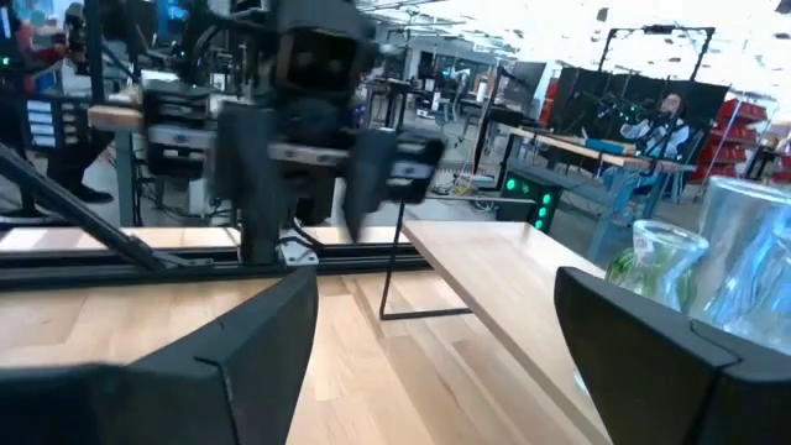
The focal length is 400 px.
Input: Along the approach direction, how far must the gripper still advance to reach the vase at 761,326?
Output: That'd be 6.3 centimetres.
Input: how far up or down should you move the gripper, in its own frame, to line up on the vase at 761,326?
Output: Roughly 5.7 centimetres down.
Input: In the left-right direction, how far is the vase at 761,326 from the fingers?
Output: That's 16.3 centimetres right.
